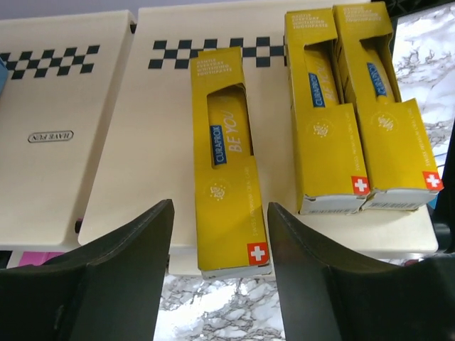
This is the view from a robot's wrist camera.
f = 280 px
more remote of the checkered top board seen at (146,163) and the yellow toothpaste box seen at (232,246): the checkered top board
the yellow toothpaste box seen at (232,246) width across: 36 millimeters
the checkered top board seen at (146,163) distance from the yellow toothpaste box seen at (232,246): 101 millimeters
